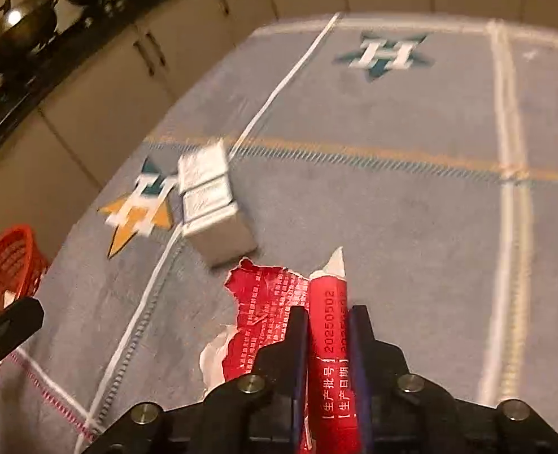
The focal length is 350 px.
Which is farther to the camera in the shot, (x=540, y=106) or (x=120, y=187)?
(x=120, y=187)

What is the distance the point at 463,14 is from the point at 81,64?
52.61 inches

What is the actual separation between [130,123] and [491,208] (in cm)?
101.2

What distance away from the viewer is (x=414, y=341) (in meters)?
0.148

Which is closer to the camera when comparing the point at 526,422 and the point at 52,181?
the point at 526,422

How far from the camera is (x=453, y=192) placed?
0.191 metres

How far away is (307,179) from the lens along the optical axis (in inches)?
9.22

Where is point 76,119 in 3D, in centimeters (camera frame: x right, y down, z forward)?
(-55.5, -28.4, 78.7)

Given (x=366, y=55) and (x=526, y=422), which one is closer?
(x=526, y=422)

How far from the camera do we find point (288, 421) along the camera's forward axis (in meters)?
0.065

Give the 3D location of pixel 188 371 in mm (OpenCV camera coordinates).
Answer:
(-51, 79, 175)

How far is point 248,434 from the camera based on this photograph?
62 millimetres

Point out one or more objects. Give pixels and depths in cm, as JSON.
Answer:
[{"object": "torn red wrapper", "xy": [330, 344], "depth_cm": 10.2}, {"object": "small white carton", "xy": [211, 203], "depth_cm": 19.8}]

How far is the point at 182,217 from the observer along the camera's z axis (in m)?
0.246

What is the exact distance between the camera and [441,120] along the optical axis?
231 millimetres

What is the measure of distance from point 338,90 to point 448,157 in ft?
0.422

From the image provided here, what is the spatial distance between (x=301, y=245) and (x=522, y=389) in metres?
0.144

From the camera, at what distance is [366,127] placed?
250 millimetres
